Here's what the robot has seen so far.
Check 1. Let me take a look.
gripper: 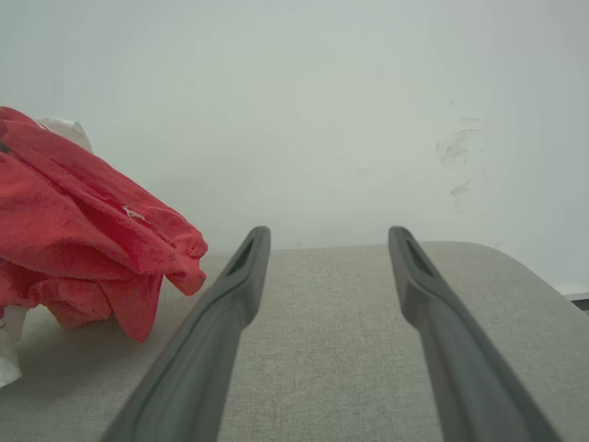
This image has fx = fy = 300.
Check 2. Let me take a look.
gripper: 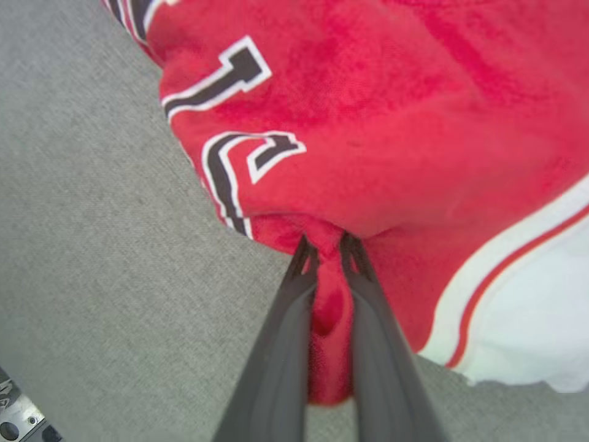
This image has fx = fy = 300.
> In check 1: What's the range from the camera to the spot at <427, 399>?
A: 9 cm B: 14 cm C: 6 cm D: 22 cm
D
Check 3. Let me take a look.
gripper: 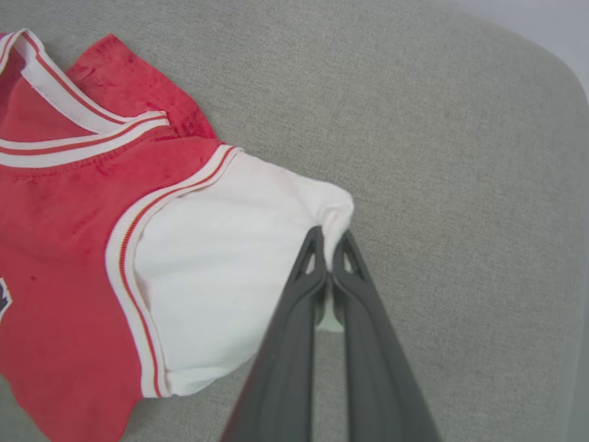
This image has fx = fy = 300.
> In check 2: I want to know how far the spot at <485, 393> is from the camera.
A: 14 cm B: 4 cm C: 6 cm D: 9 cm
A
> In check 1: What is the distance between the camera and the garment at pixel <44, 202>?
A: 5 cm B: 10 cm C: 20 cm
C
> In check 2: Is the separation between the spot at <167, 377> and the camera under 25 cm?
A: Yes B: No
A
